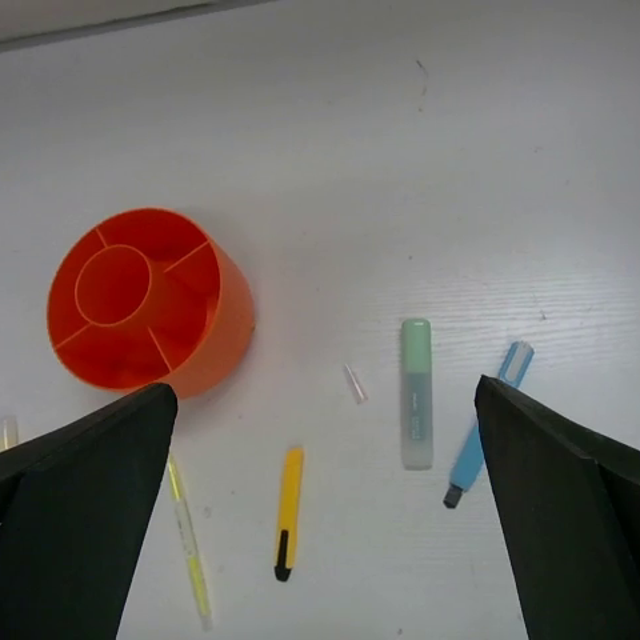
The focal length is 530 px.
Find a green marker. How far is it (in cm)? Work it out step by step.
Pixel: (415, 330)
Endpoints: (417, 319), (417, 468)
Size in the image = 468 - 319 = 149 px
Physical size: about 12.1 cm
Distance from the camera = focal length * physical size / size in the image = 530 * 12.1 / 149 = 43.0 cm
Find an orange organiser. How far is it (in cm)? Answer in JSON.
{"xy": [151, 306], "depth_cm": 37.7}
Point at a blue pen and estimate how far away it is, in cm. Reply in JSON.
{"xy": [468, 466], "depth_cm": 41.0}
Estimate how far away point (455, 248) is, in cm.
46.8
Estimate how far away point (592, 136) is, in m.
0.475
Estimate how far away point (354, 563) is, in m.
0.412
